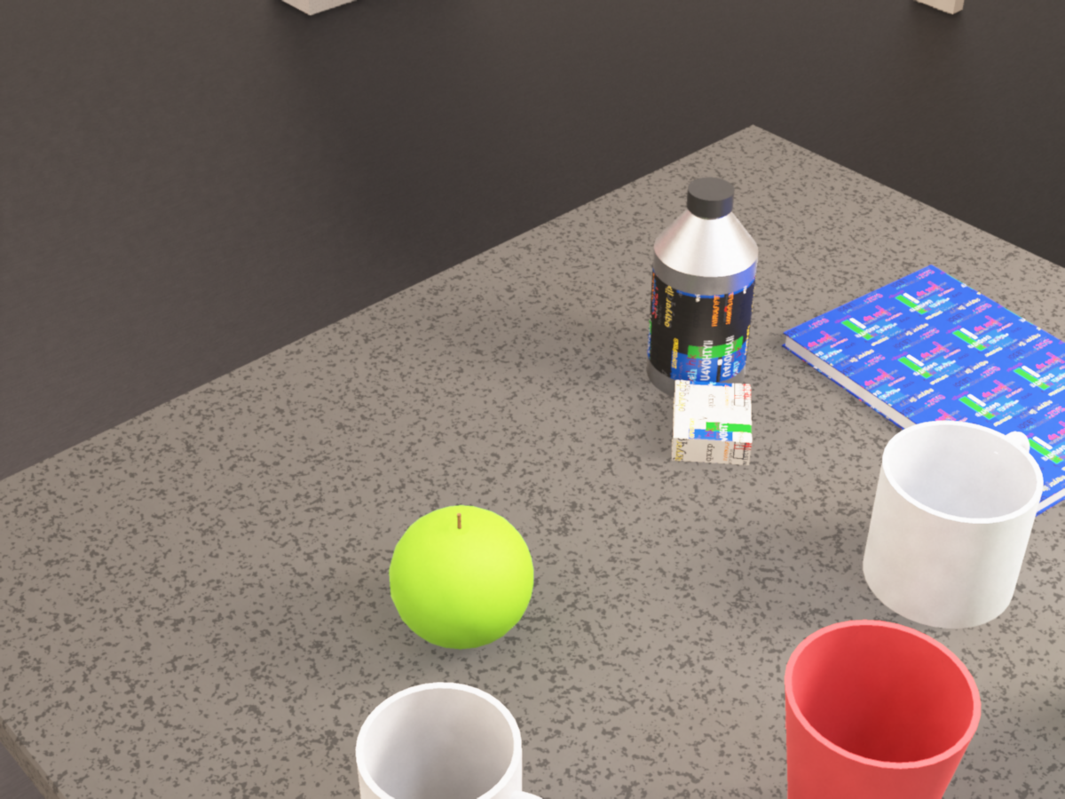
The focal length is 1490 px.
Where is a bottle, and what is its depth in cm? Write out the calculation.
Position in the image: (701, 292)
Opposite edges: (696, 381), (711, 178)
Apparent span = sqrt((711 - 696)**2 + (381 - 178)**2) = 204 px
Physical span ~ 13.8 cm
Depth = focal length * physical span / apparent span = 1490 * 13.8 / 204 = 100.8 cm
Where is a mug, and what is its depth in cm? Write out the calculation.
Position in the image: (942, 549)
Opposite edges: (933, 626), (971, 425)
Apparent span = sqrt((971 - 933)**2 + (626 - 425)**2) = 205 px
Physical span ~ 11.9 cm
Depth = focal length * physical span / apparent span = 1490 * 11.9 / 205 = 86.5 cm
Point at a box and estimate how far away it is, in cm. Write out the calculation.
Position in the image: (712, 423)
Opposite edges: (673, 420), (749, 425)
Apparent span = sqrt((749 - 673)**2 + (425 - 420)**2) = 76 px
Physical span ~ 4.9 cm
Depth = focal length * physical span / apparent span = 1490 * 4.9 / 76 = 96.1 cm
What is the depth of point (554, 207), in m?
2.843
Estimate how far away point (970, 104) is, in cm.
318.3
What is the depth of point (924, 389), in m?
1.010
